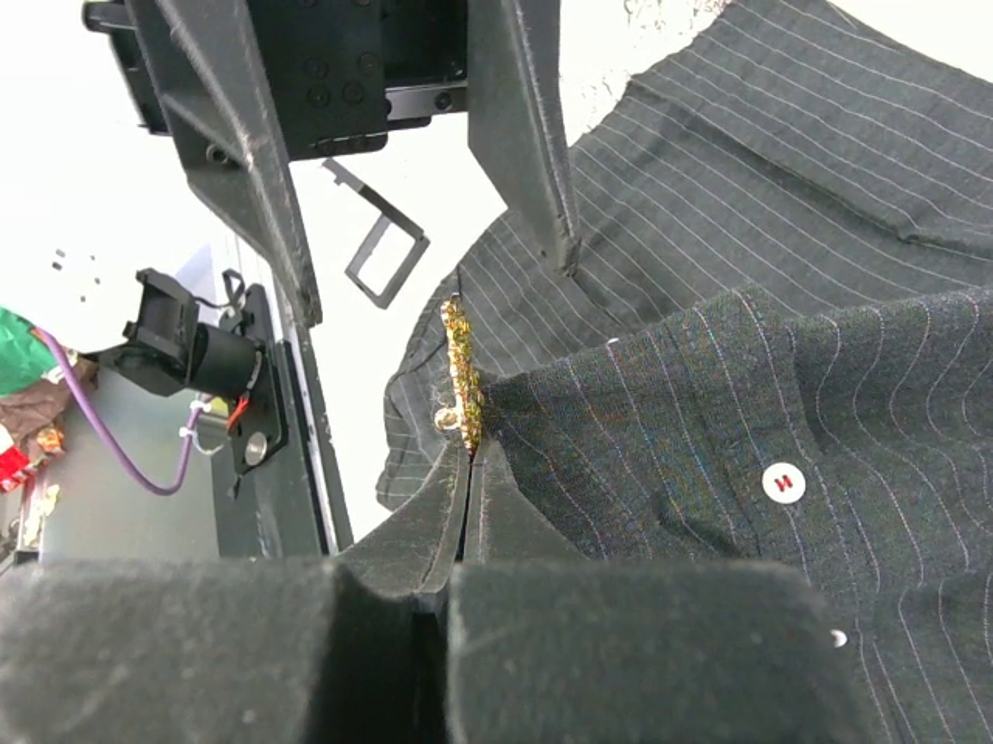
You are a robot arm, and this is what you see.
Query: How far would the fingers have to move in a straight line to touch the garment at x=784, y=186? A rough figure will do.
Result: ~27 centimetres
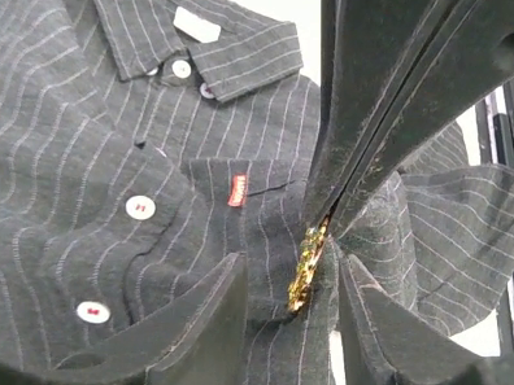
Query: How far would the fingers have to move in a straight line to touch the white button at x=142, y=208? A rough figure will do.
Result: ~12 centimetres
